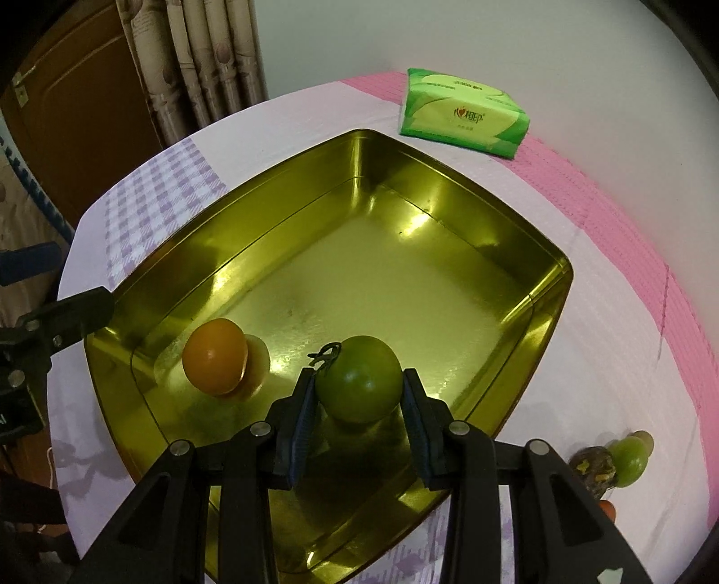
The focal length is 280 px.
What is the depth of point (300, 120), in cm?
26.8
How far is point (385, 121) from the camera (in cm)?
26.8
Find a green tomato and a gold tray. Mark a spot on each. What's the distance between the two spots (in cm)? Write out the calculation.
Green tomato: at (358, 382), depth ≈ 9.9 cm
Gold tray: at (360, 236), depth ≈ 18.4 cm
Offset in the image plane ≈ 7.5 cm
Depth offset = 18.4 - 9.9 = 8.5 cm
Straight-line distance = √(offset in the image plane² + depth offset²) = √(7.5² + 8.5²) = 11.3 cm
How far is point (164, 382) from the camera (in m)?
0.134
